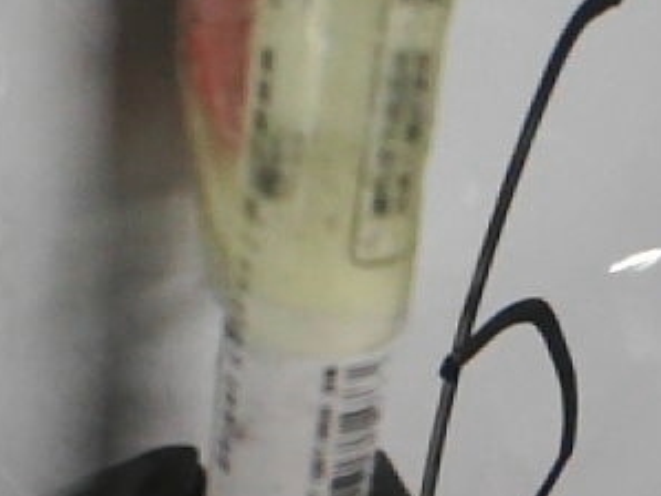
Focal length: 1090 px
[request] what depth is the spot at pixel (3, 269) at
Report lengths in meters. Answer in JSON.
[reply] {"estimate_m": 0.118}
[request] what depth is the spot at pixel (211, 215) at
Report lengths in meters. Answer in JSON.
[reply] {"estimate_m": 0.092}
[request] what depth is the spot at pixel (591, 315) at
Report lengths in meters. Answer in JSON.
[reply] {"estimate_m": 0.187}
